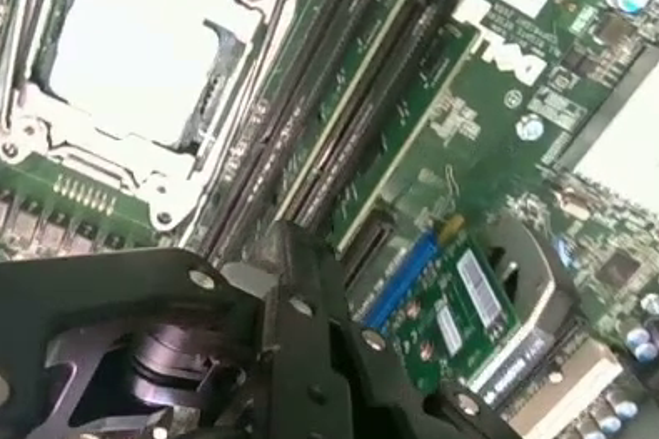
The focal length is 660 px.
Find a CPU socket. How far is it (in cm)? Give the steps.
Position in the image: (147, 24)
Edge pixels: (7, 36), (262, 88)
Size in the image = √((262 − 7)² + (88 − 36)²) = 260 px
True size ≈ 7.9 cm
Depth = focal length × true size / size in the image = 660 × 7.9 / 260 = 20.1 cm
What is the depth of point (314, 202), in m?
0.23
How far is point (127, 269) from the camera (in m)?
0.11
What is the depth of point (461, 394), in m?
0.13
